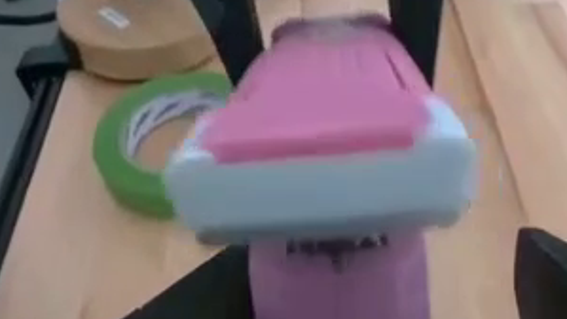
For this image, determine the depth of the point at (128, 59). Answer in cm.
Depth: 49.2 cm.
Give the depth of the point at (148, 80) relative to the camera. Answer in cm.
About 47.6 cm.
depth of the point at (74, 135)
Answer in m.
That's 0.477 m.
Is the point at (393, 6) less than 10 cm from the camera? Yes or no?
No
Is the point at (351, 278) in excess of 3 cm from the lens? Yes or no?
Yes
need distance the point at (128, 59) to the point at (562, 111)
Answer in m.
~0.334 m
